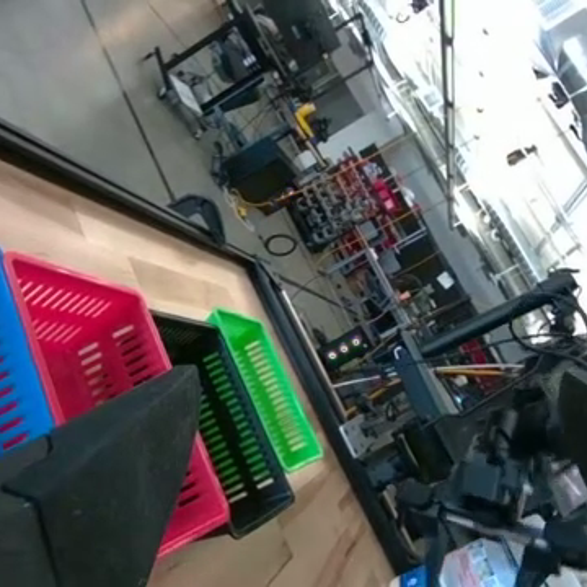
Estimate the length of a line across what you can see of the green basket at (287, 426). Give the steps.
Actual size ≈ 15.9 cm
Opposite edges: (230, 312), (307, 463)
Size in pixels = sqrt((307 - 230)^2 + (463 - 312)^2) = 169 px
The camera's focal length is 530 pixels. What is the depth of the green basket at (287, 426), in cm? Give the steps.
Depth = focal length * actual size / size in pixels = 530 * 15.9 / 169 = 49.9 cm
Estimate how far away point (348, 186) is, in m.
3.451
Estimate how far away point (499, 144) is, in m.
3.418
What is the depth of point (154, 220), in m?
0.549
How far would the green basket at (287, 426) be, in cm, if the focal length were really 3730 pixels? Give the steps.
Depth = focal length * actual size / size in pixels = 3730 * 15.9 / 169 = 350.9 cm
